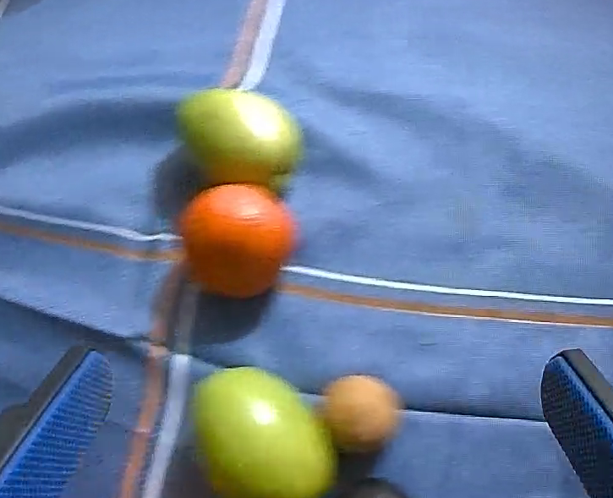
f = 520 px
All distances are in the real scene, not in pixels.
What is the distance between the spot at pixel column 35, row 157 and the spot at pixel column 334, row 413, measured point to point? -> 0.184 metres.
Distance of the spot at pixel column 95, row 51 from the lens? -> 0.246 metres.
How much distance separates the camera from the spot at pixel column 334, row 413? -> 0.155 metres.
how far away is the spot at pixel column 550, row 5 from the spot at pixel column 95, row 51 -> 0.237 metres.
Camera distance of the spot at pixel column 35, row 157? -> 0.227 metres.
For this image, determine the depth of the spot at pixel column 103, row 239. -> 0.206 metres.
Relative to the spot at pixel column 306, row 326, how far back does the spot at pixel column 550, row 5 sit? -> 0.029 metres.
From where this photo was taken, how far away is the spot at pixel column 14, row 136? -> 0.233 metres.
